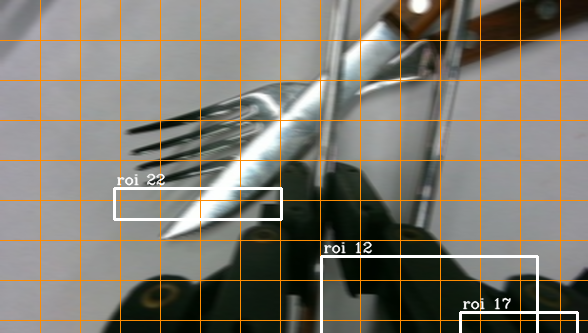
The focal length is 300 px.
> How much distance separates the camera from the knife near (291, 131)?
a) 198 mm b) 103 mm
b)
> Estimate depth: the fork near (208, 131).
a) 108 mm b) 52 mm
a)
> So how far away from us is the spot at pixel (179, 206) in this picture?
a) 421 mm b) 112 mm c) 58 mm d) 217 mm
b)
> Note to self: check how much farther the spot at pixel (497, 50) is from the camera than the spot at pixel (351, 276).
28 mm
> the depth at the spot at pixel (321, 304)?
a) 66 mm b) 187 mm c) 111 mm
c)
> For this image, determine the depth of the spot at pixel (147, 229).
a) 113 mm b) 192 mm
a)
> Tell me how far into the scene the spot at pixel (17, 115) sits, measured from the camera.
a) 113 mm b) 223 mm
a)
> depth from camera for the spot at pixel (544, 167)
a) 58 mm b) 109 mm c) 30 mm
b)
